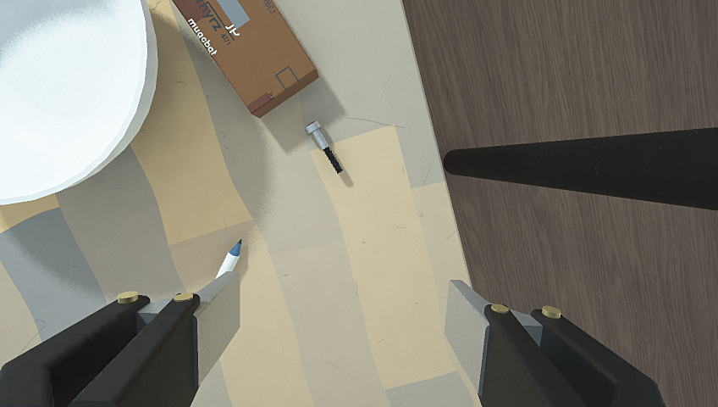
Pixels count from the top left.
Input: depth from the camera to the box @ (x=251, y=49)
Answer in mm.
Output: Approximately 185 mm.
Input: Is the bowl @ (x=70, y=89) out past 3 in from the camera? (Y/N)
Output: Y.
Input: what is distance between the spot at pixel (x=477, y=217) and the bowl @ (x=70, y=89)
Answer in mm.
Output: I get 1136 mm.
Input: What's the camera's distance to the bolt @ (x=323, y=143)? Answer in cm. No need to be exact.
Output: About 21 cm from the camera.
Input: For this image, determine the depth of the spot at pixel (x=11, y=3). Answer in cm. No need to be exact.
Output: It's 19 cm away.
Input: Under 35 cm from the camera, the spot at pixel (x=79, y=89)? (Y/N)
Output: Y.
